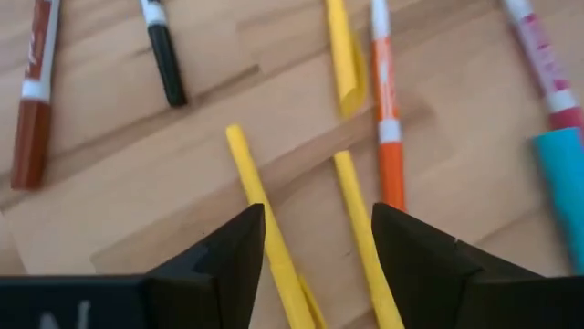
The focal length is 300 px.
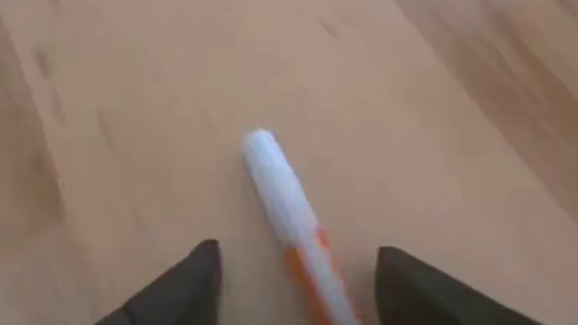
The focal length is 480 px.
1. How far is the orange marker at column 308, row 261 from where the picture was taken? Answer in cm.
Maybe 9.3 cm.
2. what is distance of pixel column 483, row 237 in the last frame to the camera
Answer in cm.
Somewhere near 10.4 cm.
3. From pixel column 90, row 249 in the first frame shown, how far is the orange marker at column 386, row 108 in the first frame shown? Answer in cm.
Just about 17.2 cm.
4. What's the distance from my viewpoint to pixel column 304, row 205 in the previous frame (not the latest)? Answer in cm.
It's 16.0 cm away.
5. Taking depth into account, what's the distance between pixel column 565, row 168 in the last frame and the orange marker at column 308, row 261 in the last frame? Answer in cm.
Roughly 6.5 cm in a straight line.
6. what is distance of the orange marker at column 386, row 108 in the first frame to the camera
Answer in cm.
16.2 cm, roughly.
